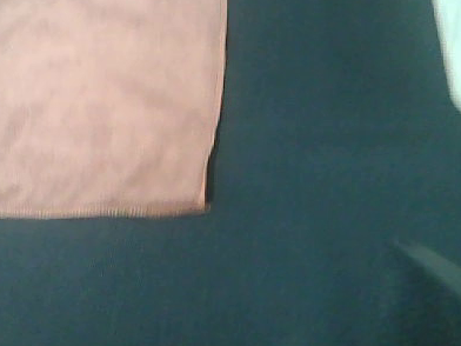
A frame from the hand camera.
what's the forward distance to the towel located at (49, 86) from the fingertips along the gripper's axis 393 millimetres
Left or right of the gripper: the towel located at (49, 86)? left
